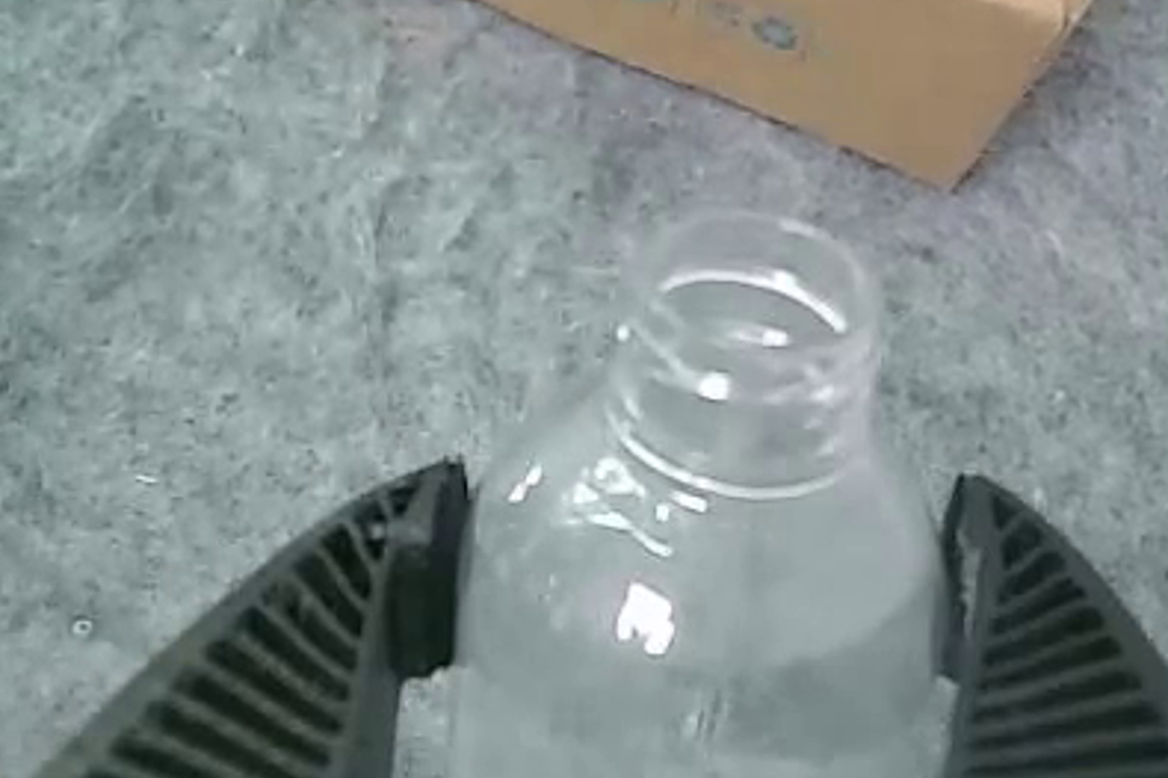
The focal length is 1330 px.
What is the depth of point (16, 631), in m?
0.20
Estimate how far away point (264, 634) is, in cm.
10.4
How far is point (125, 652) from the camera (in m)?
0.20
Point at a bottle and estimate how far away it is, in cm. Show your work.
Position in the image: (693, 678)
Opposite edges: (464, 596), (933, 627)
Apparent size = √((933 - 464)² + (627 - 596)²) = 470 px
Actual size ≈ 4.6 cm
Distance from the camera = focal length × actual size / apparent size = 1330 × 4.6 / 470 = 13.0 cm
